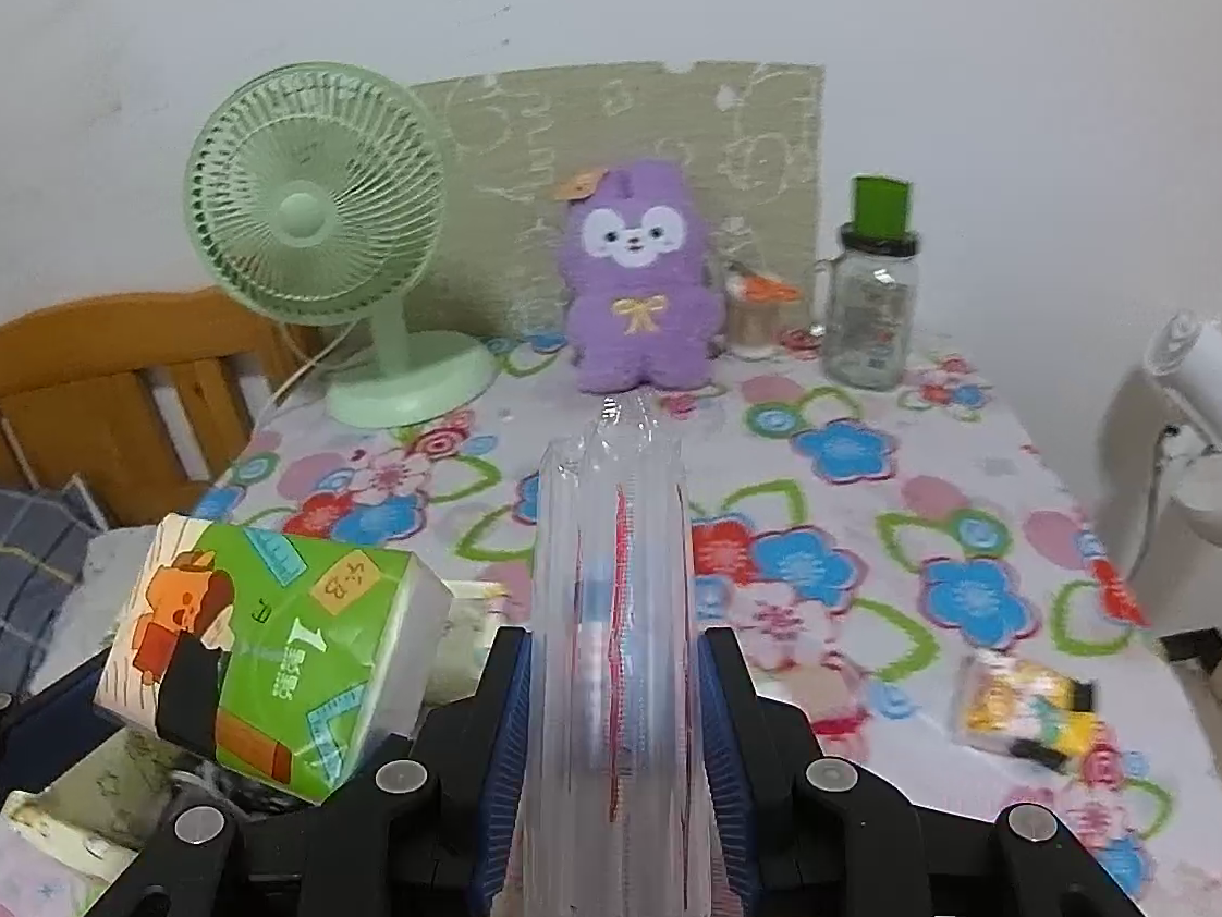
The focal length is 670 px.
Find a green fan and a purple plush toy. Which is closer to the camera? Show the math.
Green fan: at (318, 168), depth ~ 40.8 cm
Purple plush toy: at (645, 315), depth ~ 55.8 cm
Depths: 40.8 < 55.8
Closer: green fan
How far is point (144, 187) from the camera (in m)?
0.605
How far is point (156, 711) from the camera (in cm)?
10.8
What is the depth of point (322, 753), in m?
0.103
